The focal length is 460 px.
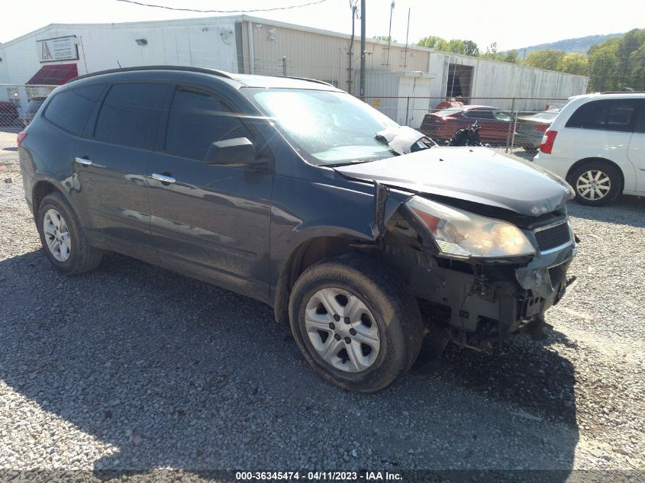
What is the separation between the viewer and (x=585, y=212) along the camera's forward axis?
7.51m

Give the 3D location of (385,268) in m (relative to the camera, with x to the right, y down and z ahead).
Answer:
(0.38, 0.16, 2.75)

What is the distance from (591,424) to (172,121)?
138 inches

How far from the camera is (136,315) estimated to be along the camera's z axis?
3.87 meters

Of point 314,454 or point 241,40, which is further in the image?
point 241,40

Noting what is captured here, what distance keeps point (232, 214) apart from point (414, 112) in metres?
20.6

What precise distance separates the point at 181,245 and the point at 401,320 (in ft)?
6.11

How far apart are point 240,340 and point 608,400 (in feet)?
8.17

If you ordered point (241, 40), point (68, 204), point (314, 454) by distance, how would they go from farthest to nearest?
point (241, 40) > point (68, 204) > point (314, 454)

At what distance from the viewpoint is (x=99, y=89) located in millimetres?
4246

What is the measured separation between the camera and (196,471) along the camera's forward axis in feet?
7.57

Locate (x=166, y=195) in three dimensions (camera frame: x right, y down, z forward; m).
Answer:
(-1.20, -0.35, 3.54)

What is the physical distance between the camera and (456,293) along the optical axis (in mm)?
2631

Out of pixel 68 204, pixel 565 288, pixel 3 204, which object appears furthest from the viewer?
pixel 3 204

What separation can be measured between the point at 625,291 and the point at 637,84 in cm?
7838

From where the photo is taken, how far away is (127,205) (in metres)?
3.85

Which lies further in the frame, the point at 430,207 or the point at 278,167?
the point at 278,167

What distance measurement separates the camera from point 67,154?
13.9ft

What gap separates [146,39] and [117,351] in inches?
783

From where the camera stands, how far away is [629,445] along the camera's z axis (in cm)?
251

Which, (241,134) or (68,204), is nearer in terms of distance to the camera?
(241,134)

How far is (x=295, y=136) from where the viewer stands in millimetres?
3125

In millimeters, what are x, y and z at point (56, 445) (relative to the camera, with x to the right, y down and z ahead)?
(-1407, 1081, 2443)
